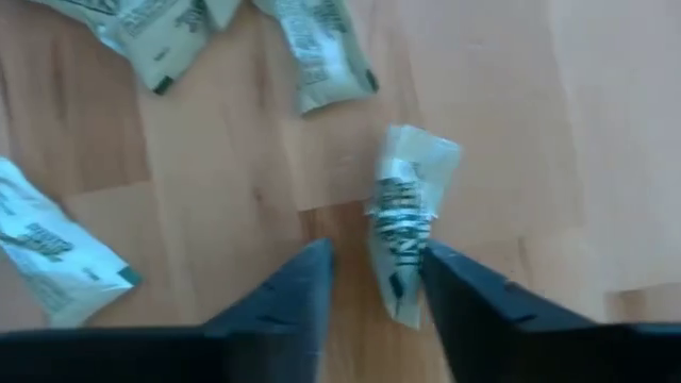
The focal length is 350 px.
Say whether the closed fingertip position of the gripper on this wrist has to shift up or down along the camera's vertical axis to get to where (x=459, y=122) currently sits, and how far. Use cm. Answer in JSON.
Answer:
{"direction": "up", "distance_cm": 4.0}

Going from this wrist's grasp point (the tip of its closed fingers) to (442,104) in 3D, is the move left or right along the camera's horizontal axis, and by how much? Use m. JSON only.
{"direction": "right", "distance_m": 0.019}

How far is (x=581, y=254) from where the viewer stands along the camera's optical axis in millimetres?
106

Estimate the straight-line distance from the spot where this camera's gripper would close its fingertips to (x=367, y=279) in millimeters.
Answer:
9

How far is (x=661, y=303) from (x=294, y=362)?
117mm

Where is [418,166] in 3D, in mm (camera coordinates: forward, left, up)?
(99, -21, 8)

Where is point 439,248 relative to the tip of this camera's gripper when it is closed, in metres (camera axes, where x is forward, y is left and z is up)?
(-0.012, -0.016, 0.003)

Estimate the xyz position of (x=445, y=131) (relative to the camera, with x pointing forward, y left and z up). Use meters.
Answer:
(0.105, -0.031, 0.019)

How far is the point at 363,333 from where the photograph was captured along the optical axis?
0.11 m

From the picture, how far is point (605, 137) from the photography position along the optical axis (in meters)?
0.11

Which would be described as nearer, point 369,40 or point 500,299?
point 500,299

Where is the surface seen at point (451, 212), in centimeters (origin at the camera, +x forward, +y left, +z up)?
(10.6, -3.3, -0.6)

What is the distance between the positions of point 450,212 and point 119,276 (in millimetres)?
101

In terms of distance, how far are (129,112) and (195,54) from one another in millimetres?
27

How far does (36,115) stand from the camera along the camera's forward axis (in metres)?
0.10

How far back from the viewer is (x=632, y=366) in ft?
0.12

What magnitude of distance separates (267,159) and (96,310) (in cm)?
6.8

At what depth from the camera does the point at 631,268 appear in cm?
10.6

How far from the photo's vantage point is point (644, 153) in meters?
0.11

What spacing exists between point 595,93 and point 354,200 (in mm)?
81

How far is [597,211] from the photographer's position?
106 mm

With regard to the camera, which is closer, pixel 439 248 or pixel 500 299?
pixel 500 299

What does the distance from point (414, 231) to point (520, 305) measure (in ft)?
0.12

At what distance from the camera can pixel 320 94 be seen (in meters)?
0.10
